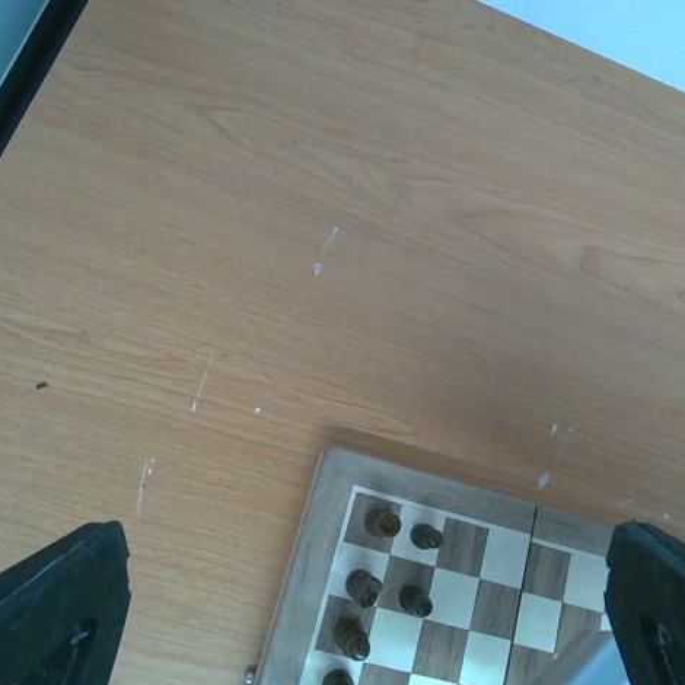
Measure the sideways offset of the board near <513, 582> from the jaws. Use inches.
From here, 3.6 inches to the right.
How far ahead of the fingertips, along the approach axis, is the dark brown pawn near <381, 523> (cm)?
Something like 18.3 centimetres.
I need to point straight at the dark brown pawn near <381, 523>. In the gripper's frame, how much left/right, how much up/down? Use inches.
It's 0.3 inches to the right and 6.1 inches down.
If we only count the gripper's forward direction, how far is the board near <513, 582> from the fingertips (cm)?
19.1 centimetres along the approach axis.
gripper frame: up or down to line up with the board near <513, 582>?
To aim directly at the board near <513, 582>, the end effector must shift, in its own frame, down.
